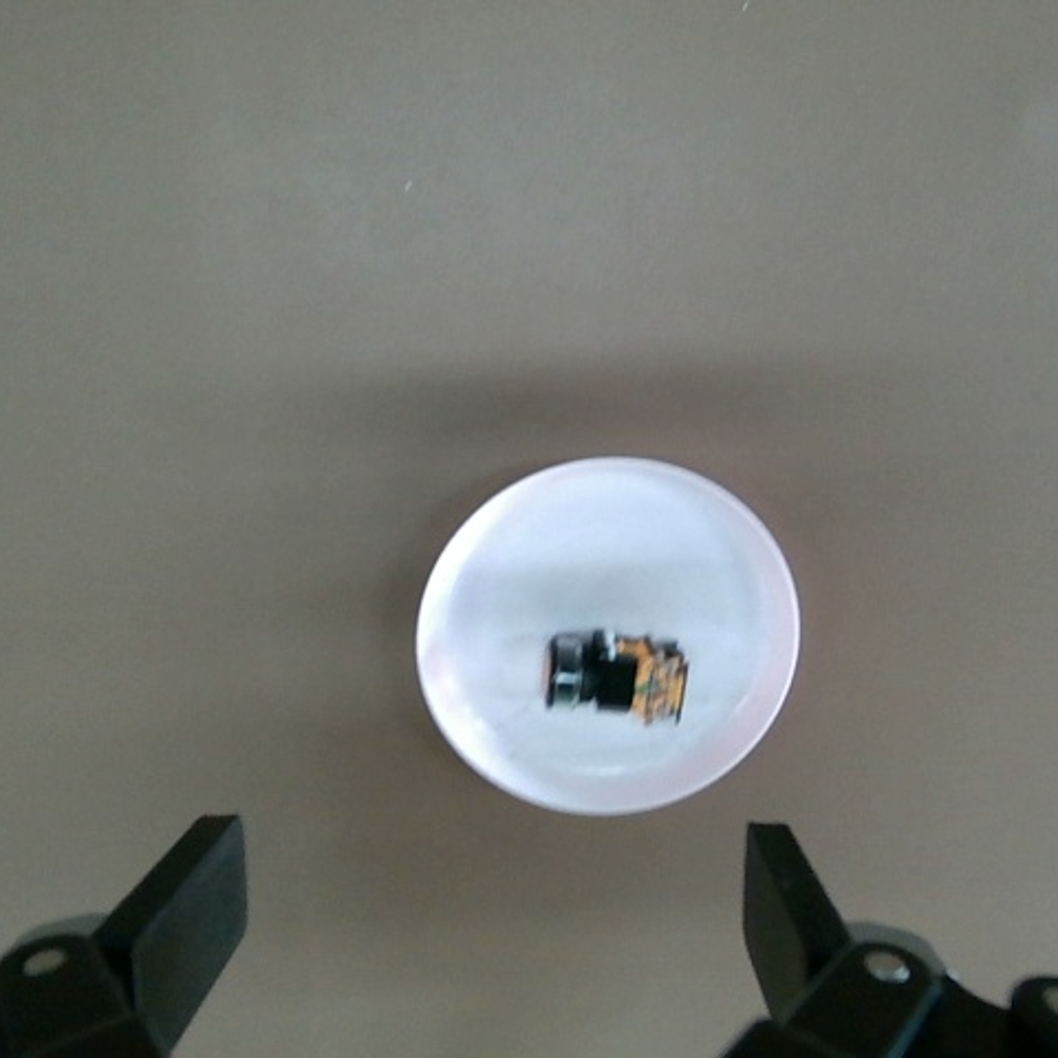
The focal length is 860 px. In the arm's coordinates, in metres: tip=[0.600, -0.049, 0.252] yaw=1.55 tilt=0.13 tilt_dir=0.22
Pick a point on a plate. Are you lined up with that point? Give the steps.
Plate: pixel (633, 549)
Going straight down, the gripper lands at: (513, 529)
Error right in the picture ≈ 0.058 m
Error up in the picture ≈ -0.013 m
Picture right, in the arm's axes = (cos(yaw), sin(yaw)) = (cos(1.55), sin(1.55)) = (0.021, 1.000)
Picture up, in the arm's axes = (-sin(yaw), cos(yaw)) = (-1.000, 0.021)
Move = error right × picture right + error up × picture up = 0.058 × (0.021, 1.000) + (-0.013) × (-1.000, 0.021) = (0.014, 0.058) m
Goal = tip + move = (0.600, -0.049) + (0.014, 0.058) = (0.614, 0.009) m
Distance to move = √(0.014² + 0.058²) = 0.060 m
Lined up (within 0.02 m)? 0.060 ≥ 0.02, so no
